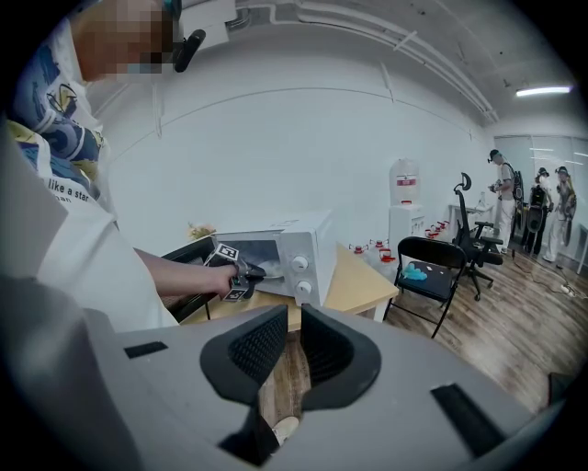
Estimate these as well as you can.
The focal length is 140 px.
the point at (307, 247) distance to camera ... 31.9 cm.
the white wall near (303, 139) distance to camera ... 110.5 cm.
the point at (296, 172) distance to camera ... 117.0 cm.
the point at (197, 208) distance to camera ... 113.2 cm.
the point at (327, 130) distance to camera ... 110.4 cm.
